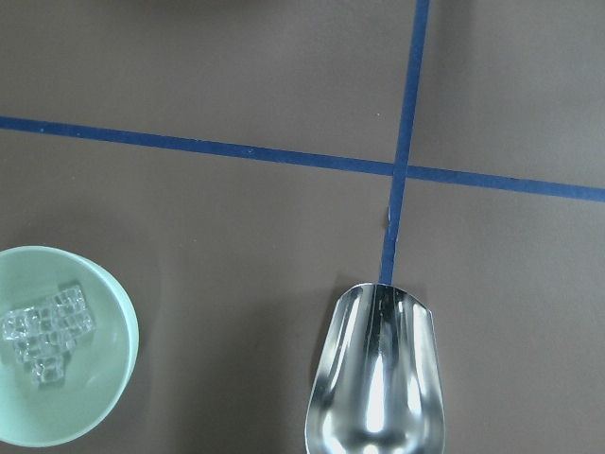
The surface at (61, 165) sits 0.353 metres from the camera.
The scene depth at the surface at (481, 189) is 0.339 metres.
As the crow flies, the surface at (481, 189) to the surface at (190, 367) is 0.269 metres.
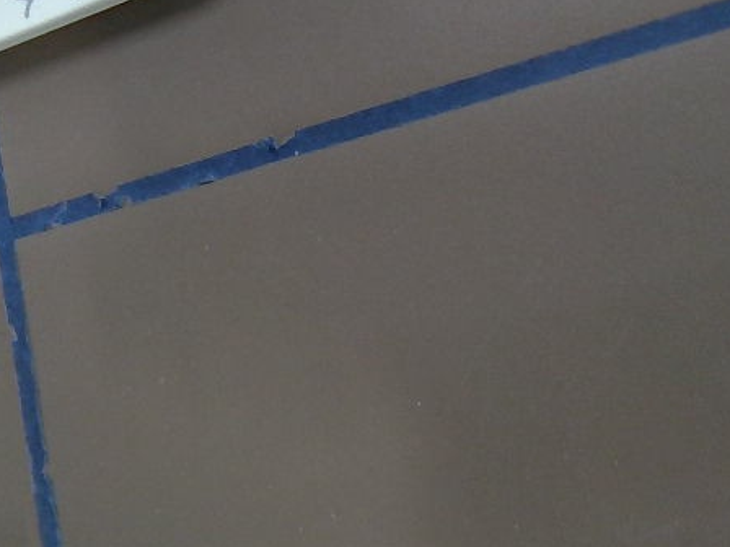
The surface at (33, 140) sits 0.321 metres from the camera.
The scene depth at the surface at (274, 518) is 0.286 metres.
As the crow flies, the surface at (393, 194) to the surface at (525, 435) is 0.098 metres.
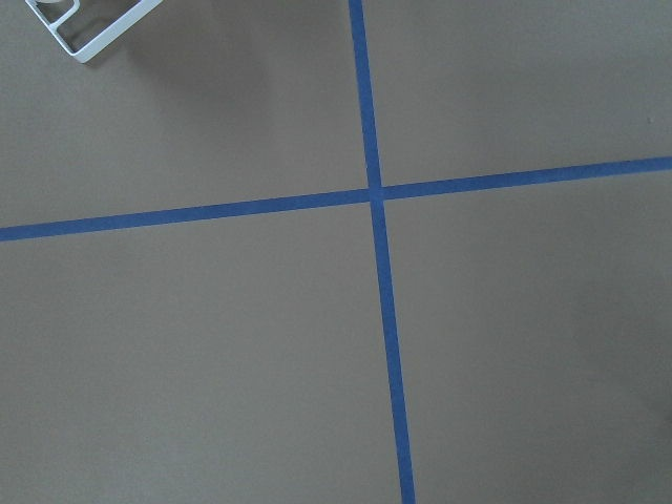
The surface at (351, 254) sits 0.359 metres from the camera.
The scene depth at the surface at (470, 65) is 0.357 metres.
As the crow flies, the surface at (351, 254) to the surface at (4, 42) is 0.301 metres.
